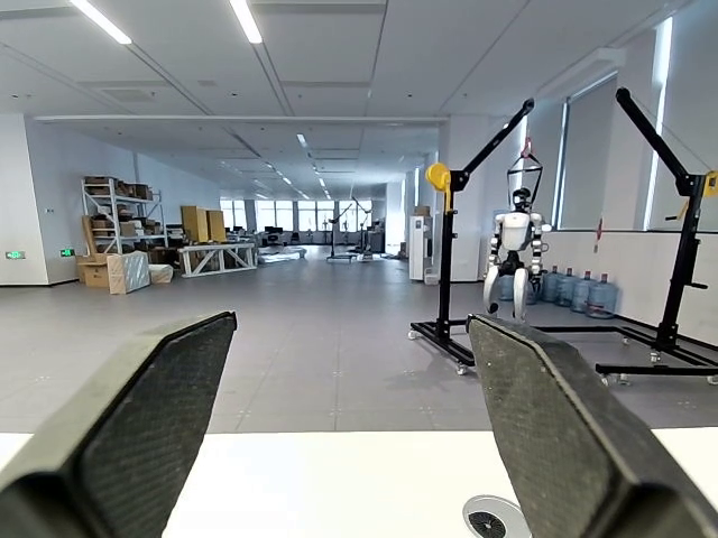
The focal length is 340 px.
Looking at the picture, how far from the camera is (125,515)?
0.181ft

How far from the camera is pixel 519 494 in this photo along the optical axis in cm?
7.3

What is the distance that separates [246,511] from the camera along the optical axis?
30.7cm

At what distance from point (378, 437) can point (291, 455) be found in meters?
0.104

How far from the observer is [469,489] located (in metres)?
0.333

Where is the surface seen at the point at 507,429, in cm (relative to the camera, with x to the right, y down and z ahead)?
(3.4, 3.1, 7.8)

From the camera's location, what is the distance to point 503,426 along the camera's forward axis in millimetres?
80

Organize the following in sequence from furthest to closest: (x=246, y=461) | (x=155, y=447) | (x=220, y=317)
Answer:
(x=246, y=461), (x=220, y=317), (x=155, y=447)

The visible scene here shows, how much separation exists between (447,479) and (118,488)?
354 mm

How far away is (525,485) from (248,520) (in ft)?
1.001

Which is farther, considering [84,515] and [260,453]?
[260,453]

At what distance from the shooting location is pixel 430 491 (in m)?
0.329

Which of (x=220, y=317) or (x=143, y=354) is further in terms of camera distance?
(x=220, y=317)

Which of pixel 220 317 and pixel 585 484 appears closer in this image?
pixel 585 484

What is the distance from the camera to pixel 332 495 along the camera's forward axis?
12.80 inches

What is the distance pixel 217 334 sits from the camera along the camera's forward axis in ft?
0.284

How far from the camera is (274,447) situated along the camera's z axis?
39.4 cm

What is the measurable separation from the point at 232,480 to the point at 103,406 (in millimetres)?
349

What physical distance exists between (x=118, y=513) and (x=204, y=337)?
0.118 ft

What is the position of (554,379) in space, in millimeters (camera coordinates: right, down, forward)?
(35, 15, 61)

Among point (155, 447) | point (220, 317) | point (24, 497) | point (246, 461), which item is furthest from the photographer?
point (246, 461)

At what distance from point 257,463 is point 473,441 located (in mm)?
249

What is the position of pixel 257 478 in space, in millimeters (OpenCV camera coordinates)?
(-102, 186, 347)
